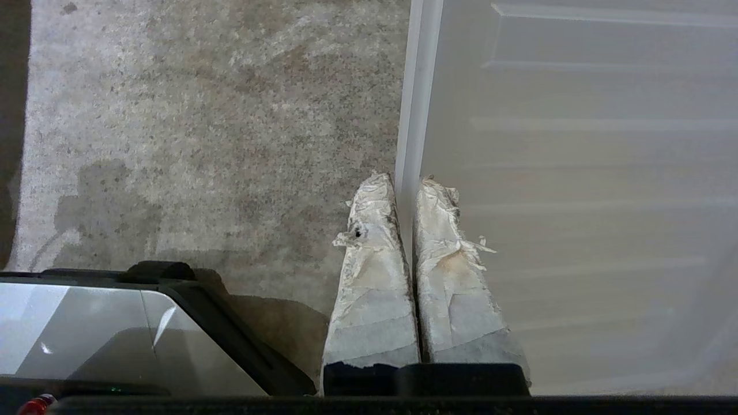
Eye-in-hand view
Is pixel <368, 62> nearer than 10 inches to the camera or not? Yes or no? No.
Give the 3D distance separating pixel <29, 329> and pixel <368, 62>. Give it in inches. Answer in a sentence. That's roughly 22.2 inches.
how far is it pixel <332, 100> to pixel <96, 209>
Give it in inches. Answer in a sentence. My estimate is 17.5 inches.
Find the distance between pixel <260, 27> and the camera. Give it in inches. Tell me briefly. Close to 25.1 inches.
Check whether the distance from the camera to pixel <29, 329> exceeds 7.8 inches. Yes or no? Yes.
Tell me how far it is between pixel <173, 18> and pixel <247, 20>. Give it in inches. Tell me briefly. Roughly 5.2 inches in a straight line.
